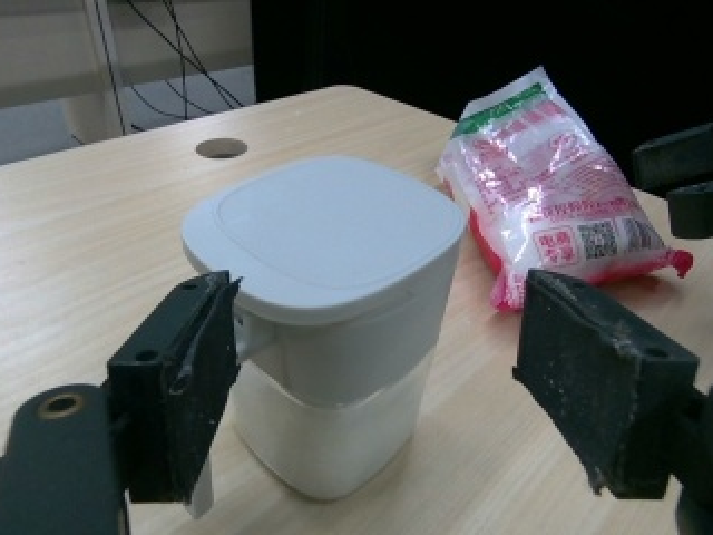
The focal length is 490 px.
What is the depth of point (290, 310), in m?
0.128
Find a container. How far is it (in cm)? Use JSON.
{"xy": [326, 235], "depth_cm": 15.2}
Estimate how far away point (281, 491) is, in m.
0.201
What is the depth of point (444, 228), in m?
0.156
